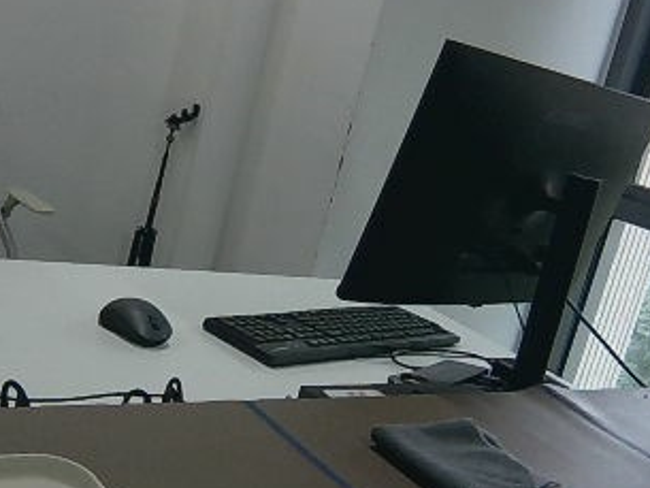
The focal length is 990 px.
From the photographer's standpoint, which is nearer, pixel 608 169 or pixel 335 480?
pixel 335 480

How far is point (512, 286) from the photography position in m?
1.351

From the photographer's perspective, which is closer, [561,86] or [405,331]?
[561,86]

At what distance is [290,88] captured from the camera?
8.903ft

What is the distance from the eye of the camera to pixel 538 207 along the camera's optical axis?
131.0 centimetres

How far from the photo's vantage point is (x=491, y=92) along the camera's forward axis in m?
1.156

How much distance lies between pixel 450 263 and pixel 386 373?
0.718ft

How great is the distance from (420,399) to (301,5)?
6.237ft

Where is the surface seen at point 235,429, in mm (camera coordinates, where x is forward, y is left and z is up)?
(800, 73, -151)

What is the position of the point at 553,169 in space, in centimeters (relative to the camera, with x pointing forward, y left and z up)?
(129.6, -29.2, 9.6)

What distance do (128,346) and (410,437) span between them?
0.487 metres

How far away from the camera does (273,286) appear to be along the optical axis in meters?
1.688

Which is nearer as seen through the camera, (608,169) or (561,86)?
(561,86)

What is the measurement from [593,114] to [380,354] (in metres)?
0.450

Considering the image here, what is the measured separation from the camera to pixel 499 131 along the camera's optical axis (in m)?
1.193

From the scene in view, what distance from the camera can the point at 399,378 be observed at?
4.434 ft

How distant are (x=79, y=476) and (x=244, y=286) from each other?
100.1 cm

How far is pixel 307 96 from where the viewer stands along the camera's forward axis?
2661 millimetres

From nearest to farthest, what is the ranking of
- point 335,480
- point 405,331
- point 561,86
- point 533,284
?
1. point 335,480
2. point 561,86
3. point 533,284
4. point 405,331

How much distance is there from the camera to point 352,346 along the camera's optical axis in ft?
4.634

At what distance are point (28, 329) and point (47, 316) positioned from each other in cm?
7.2

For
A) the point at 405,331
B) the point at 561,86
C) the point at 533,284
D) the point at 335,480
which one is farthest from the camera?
the point at 405,331

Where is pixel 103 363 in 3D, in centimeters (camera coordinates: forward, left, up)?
(114.1, 25.8, -13.9)
